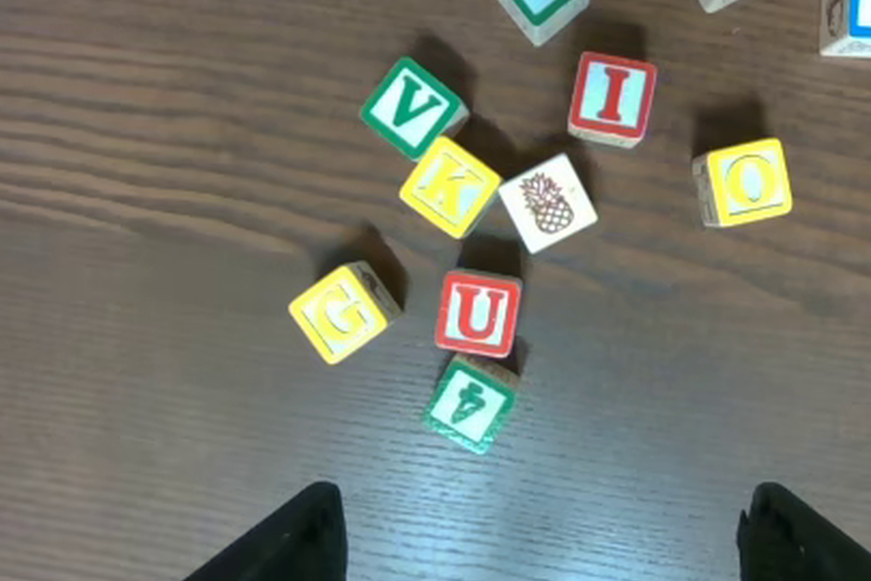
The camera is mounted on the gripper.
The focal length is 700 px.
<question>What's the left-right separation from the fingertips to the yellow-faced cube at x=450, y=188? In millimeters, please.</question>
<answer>34 mm to the left.</answer>
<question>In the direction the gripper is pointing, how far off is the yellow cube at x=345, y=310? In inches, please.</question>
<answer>6.8 in forward.</answer>
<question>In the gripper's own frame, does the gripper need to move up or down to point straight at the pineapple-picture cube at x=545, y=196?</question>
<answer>You'd move down.</answer>
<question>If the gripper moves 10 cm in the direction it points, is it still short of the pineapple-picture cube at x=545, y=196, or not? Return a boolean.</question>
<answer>True</answer>
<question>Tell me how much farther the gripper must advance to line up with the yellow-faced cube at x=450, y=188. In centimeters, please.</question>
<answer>Around 19.1 cm forward.</answer>
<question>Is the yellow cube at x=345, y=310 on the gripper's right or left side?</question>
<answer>left</answer>
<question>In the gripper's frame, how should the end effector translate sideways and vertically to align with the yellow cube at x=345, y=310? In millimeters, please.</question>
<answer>Go 77 mm to the left and 63 mm down.</answer>
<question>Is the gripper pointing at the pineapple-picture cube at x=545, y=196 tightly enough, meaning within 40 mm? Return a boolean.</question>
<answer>True</answer>
